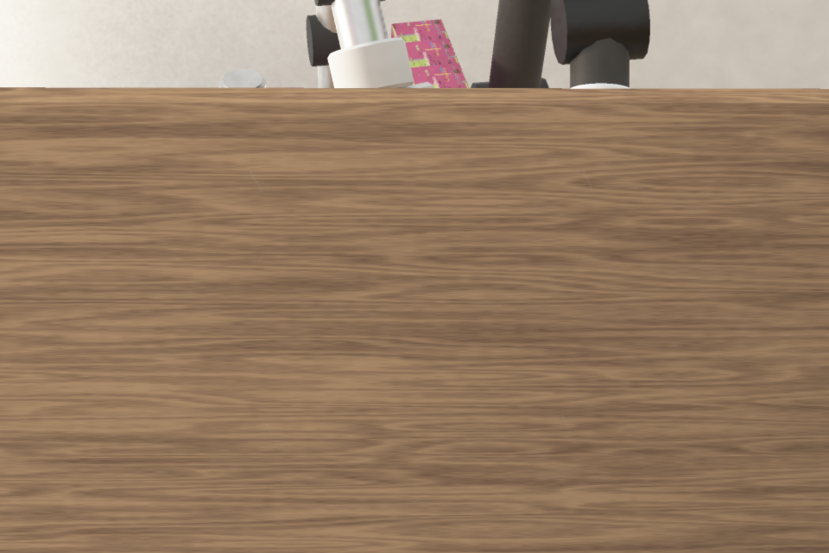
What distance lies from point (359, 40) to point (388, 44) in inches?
1.09

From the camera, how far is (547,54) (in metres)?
2.718

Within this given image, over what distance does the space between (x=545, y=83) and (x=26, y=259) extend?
0.856 metres

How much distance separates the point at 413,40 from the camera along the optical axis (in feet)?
7.315

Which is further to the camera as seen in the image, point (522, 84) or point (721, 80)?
point (721, 80)

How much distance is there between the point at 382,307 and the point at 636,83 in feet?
3.924

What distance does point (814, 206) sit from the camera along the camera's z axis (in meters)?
1.585

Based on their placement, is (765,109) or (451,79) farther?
(451,79)

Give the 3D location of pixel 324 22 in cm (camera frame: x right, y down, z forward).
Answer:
(-10.1, -28.5, 224.1)

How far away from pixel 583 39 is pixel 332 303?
45.6cm

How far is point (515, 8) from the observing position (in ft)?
7.012

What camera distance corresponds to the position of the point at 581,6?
193.4 cm

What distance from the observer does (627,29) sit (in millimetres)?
1940

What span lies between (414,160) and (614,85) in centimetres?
43.7

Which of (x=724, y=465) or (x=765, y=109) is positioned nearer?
(x=765, y=109)

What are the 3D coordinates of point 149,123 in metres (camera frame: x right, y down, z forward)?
(-0.202, -0.117, 1.521)

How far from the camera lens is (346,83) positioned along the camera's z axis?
1.808 m

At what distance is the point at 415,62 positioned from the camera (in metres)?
2.194

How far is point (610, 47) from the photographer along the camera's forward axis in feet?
6.363

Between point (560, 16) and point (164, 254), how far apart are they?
54.7 cm

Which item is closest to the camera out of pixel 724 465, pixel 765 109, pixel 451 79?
pixel 765 109

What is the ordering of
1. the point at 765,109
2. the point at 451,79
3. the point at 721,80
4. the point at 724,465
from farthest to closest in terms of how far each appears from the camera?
the point at 721,80 > the point at 451,79 > the point at 724,465 > the point at 765,109

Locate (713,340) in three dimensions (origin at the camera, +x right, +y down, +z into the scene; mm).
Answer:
(251, 54, 1671)
